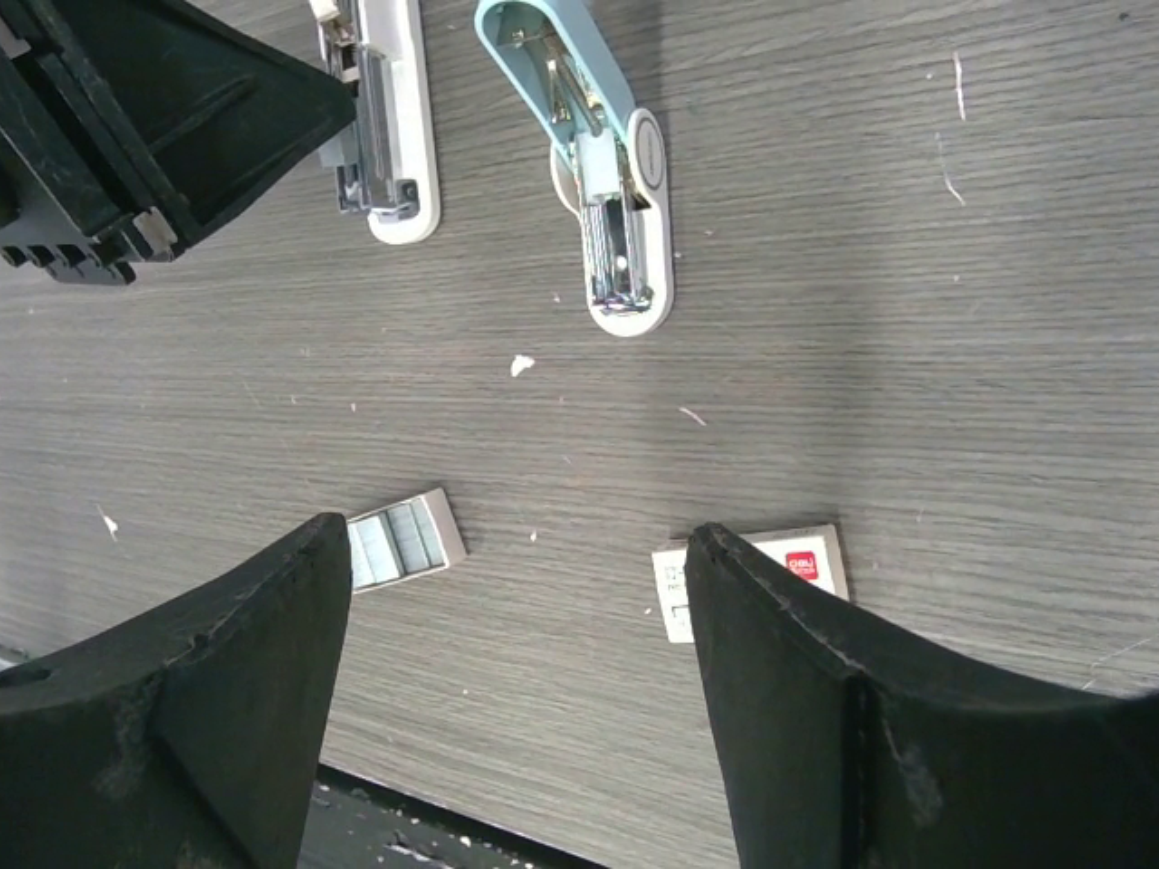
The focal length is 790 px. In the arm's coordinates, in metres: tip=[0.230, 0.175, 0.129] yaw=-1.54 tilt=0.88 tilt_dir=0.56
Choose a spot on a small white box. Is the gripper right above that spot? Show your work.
Small white box: pixel (804, 547)
Spot straight below the gripper: (712, 456)
Error right in the picture: about 0.032 m
Error up in the picture: about -0.022 m
Picture right, in the arm's axes = (cos(yaw), sin(yaw)) = (cos(-1.54), sin(-1.54)) = (0.031, -1.000)
Picture up, in the arm's axes = (-sin(yaw), cos(yaw)) = (1.000, 0.031)
Move = error right * picture right + error up * picture up = 0.032 * (0.031, -1.000) + (-0.022) * (1.000, 0.031) = (-0.021, -0.033) m
Goal = tip + move = (0.230, 0.175) + (-0.021, -0.033) = (0.209, 0.142) m
Distance to move = sqrt((-0.021)^2 + (-0.033)^2) = 0.039 m
Lined up (within 0.02 m)? 0.039 >= 0.02, so no
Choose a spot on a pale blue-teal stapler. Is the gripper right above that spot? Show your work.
Pale blue-teal stapler: pixel (538, 35)
Spot straight below the gripper: (712, 456)
Error right in the picture: about -0.028 m
Error up in the picture: about 0.111 m
Picture right, in the arm's axes = (cos(yaw), sin(yaw)) = (cos(-1.54), sin(-1.54)) = (0.031, -1.000)
Picture up, in the arm's axes = (-sin(yaw), cos(yaw)) = (1.000, 0.031)
Move = error right * picture right + error up * picture up = -0.028 * (0.031, -1.000) + 0.111 * (1.000, 0.031) = (0.110, 0.031) m
Goal = tip + move = (0.230, 0.175) + (0.110, 0.031) = (0.340, 0.206) m
Distance to move = sqrt(0.110^2 + 0.031^2) = 0.114 m
Lined up (within 0.02 m)? 0.114 >= 0.02, so no
